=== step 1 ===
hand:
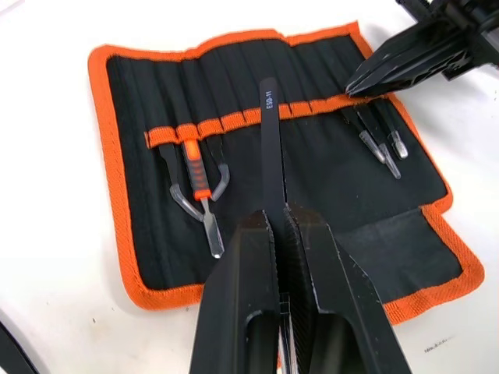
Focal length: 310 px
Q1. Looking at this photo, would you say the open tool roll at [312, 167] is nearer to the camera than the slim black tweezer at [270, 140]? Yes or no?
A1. no

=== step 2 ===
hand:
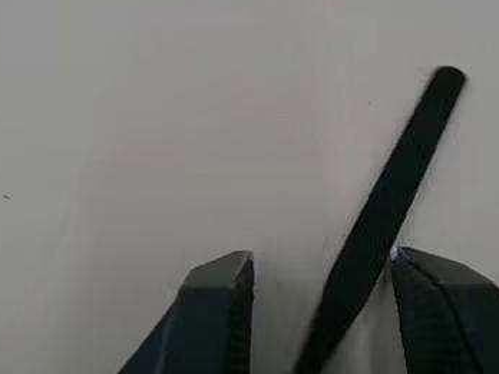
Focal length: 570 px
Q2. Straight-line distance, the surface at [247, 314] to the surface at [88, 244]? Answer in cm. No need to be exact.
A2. Straight-line distance, the surface at [247, 314] to the surface at [88, 244]: 4 centimeters.

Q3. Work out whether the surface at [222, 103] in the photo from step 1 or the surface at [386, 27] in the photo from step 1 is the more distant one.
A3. As for the surface at [222, 103] in the photo from step 1 and the surface at [386, 27] in the photo from step 1, the farther away is the surface at [386, 27] in the photo from step 1.

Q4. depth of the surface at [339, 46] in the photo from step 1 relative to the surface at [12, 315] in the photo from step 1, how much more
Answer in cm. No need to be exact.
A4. The extra depth of the surface at [339, 46] in the photo from step 1 over the surface at [12, 315] in the photo from step 1 is 10 centimeters.

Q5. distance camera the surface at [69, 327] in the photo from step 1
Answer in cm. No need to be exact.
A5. The scene depth at the surface at [69, 327] in the photo from step 1 is 14 centimeters.

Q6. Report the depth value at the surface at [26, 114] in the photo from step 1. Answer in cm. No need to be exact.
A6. The camera sees the surface at [26, 114] in the photo from step 1 at a depth of 18 centimeters.

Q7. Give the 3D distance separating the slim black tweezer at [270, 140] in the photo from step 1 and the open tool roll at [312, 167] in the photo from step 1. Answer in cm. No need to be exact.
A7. Between the slim black tweezer at [270, 140] in the photo from step 1 and the open tool roll at [312, 167] in the photo from step 1, the distance is 8 centimeters.

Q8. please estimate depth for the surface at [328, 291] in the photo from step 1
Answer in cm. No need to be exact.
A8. The surface at [328, 291] in the photo from step 1 has a depth from the camera of 6 centimeters.

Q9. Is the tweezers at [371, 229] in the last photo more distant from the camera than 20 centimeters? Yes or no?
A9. no

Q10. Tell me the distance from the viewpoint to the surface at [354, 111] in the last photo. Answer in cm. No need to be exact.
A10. The surface at [354, 111] in the last photo is at a depth of 12 centimeters.

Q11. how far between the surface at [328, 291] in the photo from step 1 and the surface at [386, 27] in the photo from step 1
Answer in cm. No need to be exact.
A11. The distance from the surface at [328, 291] in the photo from step 1 to the surface at [386, 27] in the photo from step 1 is 27 centimeters.

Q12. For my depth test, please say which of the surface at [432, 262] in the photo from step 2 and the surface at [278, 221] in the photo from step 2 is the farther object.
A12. Ranking the surface at [432, 262] in the photo from step 2 and the surface at [278, 221] in the photo from step 2 by depth, the farther comes out as the surface at [278, 221] in the photo from step 2.

